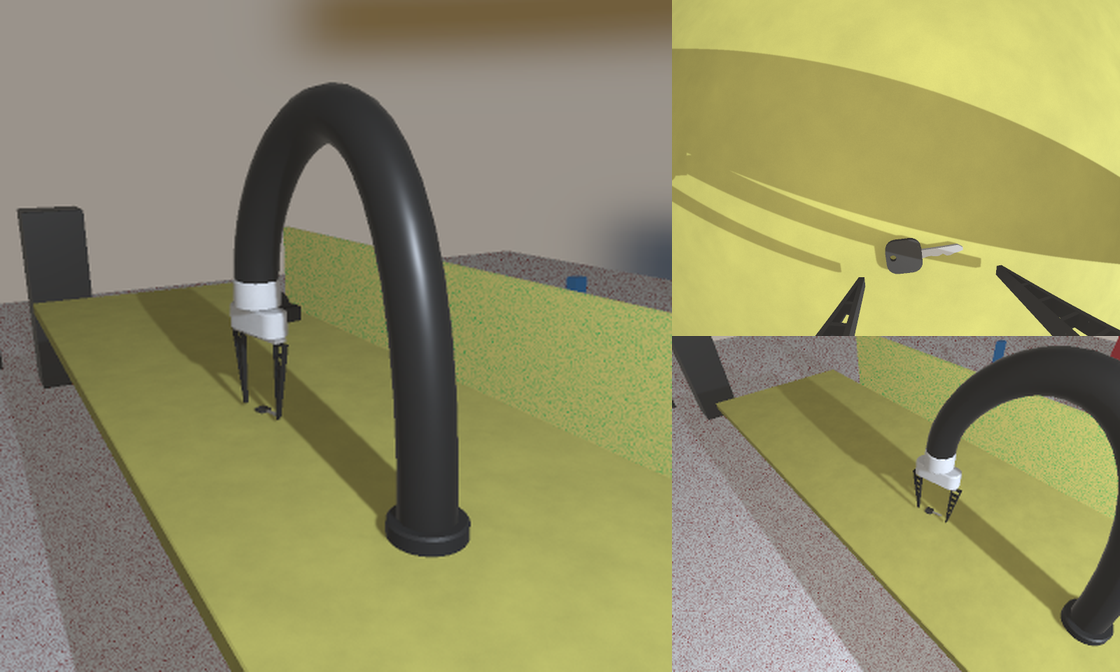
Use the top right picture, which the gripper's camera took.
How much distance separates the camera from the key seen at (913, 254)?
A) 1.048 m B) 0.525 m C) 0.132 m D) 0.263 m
C)
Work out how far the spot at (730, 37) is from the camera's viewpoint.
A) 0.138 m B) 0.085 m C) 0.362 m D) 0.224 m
A)
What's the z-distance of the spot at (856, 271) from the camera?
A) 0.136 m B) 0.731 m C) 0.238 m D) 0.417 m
A)
